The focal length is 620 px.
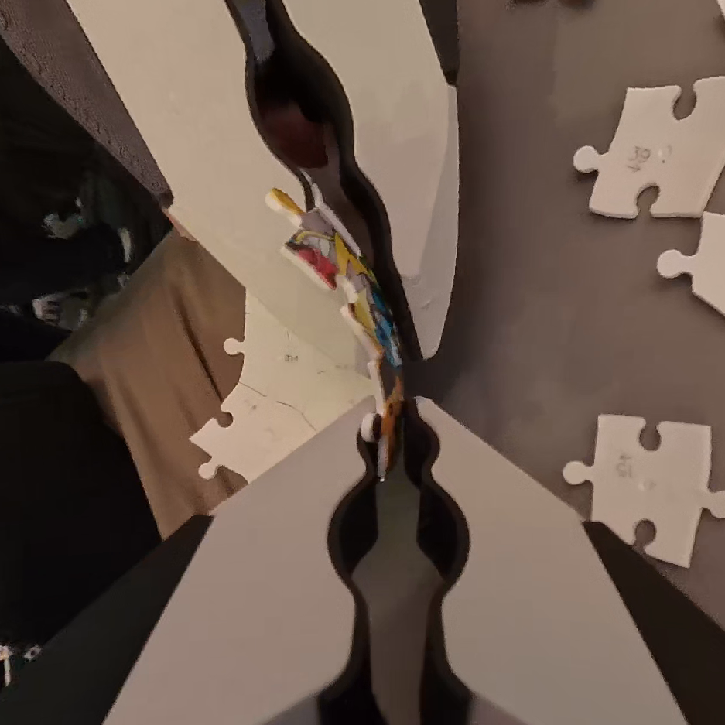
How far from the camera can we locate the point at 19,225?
1.022 feet

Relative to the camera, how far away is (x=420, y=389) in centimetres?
19.2

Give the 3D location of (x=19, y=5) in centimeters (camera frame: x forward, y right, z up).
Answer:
(13.3, -6.3, 6.4)

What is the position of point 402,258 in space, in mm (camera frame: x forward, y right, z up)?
(136, 9, 20)

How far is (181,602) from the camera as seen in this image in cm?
7.7

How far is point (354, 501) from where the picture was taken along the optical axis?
97 millimetres

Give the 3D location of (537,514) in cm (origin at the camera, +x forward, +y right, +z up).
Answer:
(9.2, 2.7, -2.5)

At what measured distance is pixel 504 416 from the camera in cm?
16.7

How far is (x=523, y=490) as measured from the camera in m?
0.098

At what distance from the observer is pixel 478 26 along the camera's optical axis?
0.192 metres

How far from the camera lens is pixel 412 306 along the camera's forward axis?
137mm

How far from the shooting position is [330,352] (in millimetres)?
142
